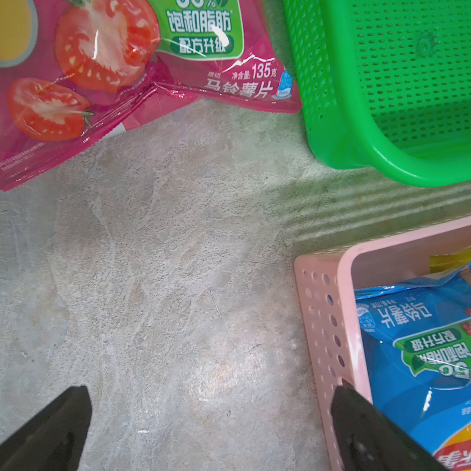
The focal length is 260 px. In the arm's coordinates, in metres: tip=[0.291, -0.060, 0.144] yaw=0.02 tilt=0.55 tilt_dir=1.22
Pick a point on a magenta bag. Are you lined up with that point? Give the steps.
Magenta bag: pixel (85, 67)
Spot straight below the gripper: (179, 314)
Error right in the image ≈ -0.056 m
Error up in the image ≈ 0.138 m
Image right, in the arm's axes = (cos(yaw), sin(yaw)) = (cos(0.02), sin(0.02)) = (1.000, 0.020)
Image up, in the arm's axes = (-sin(yaw), cos(yaw)) = (-0.020, 1.000)
Move = error right * image right + error up * image up = -0.056 * (1.000, 0.020) + 0.138 * (-0.020, 1.000) = (-0.059, 0.137) m
Target = tip + move = (0.291, -0.060) + (-0.059, 0.137) = (0.232, 0.077) m
Distance to move = sqrt((-0.059)^2 + 0.137^2) = 0.149 m
Lined up (within 0.02 m)? 0.149 >= 0.02, so no
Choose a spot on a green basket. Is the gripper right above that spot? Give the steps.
Green basket: pixel (448, 90)
Spot straight below the gripper: (179, 314)
Error right in the image ≈ 0.288 m
Error up in the image ≈ 0.213 m
Image right, in the arm's axes = (cos(yaw), sin(yaw)) = (cos(0.02), sin(0.02)) = (1.000, 0.020)
Image up, in the arm's axes = (-sin(yaw), cos(yaw)) = (-0.020, 1.000)
Move = error right * image right + error up * image up = 0.288 * (1.000, 0.020) + 0.213 * (-0.020, 1.000) = (0.284, 0.219) m
Target = tip + move = (0.291, -0.060) + (0.284, 0.219) = (0.575, 0.159) m
Distance to move = sqrt(0.284^2 + 0.219^2) = 0.359 m
Lined up (within 0.02 m)? 0.359 >= 0.02, so no
